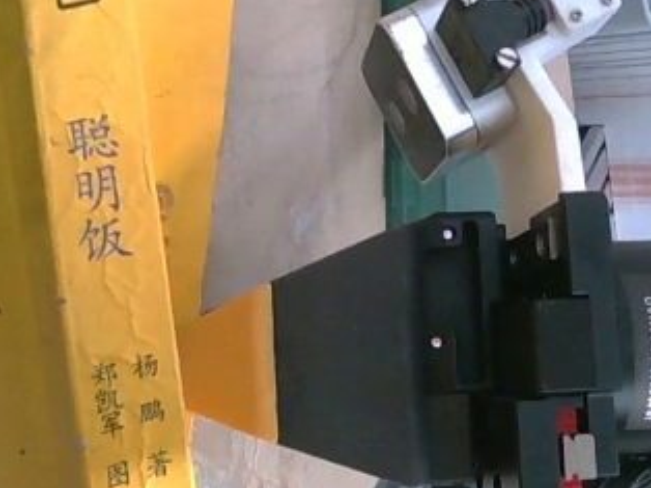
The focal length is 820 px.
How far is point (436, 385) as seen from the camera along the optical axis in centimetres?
16.2

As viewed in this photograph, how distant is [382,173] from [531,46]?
13.4 centimetres

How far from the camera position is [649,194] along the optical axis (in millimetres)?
640

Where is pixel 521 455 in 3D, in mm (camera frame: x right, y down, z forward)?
(35, 38, 144)

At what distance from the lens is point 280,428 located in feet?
0.627

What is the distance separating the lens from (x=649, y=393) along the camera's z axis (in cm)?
16.7

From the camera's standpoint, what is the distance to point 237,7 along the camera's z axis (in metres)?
0.248

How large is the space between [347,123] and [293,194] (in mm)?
44

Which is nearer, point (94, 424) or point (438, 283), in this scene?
point (94, 424)

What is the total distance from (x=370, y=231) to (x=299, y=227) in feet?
0.159

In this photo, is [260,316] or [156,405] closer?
[156,405]

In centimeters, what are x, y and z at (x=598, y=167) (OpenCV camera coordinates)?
(20.8, -5.8, 61.6)

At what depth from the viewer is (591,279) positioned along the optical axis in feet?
0.511

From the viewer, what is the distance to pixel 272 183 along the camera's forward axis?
266mm

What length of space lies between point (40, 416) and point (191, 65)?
0.127m

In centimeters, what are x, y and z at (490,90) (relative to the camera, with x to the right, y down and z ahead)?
(4.1, -3.8, 20.0)

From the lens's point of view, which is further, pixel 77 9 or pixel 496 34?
pixel 496 34

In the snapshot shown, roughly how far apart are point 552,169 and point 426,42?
44 mm

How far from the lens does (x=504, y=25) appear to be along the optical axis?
19.5 cm

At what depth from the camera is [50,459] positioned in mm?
115

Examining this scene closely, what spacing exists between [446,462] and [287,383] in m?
0.046
